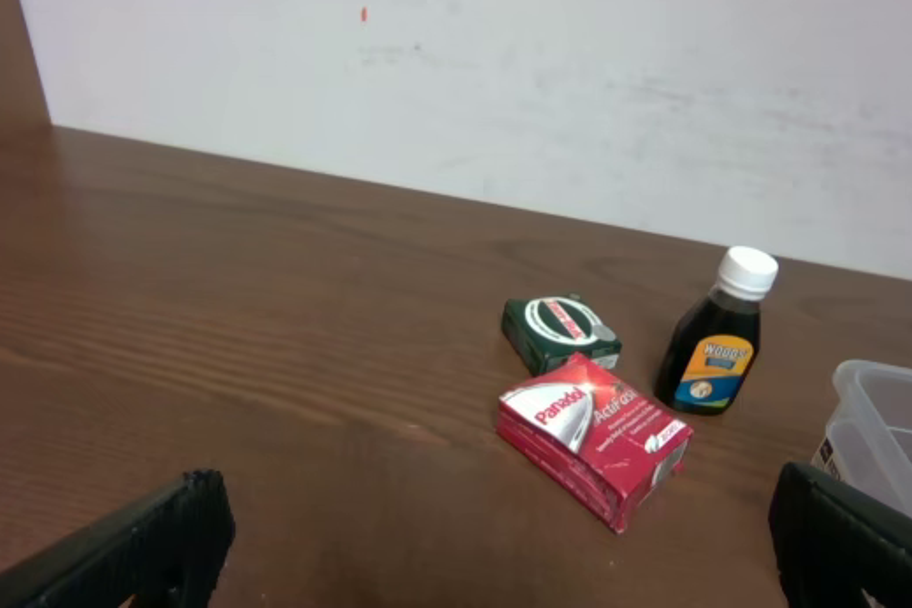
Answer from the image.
1. need to line the fingers up with the dark green Zam-Buk ointment box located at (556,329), which way, left or right?
Right.
2. Along the gripper's pointing direction, how far is the fingertip plane from the dark green Zam-Buk ointment box?
10.5 in.
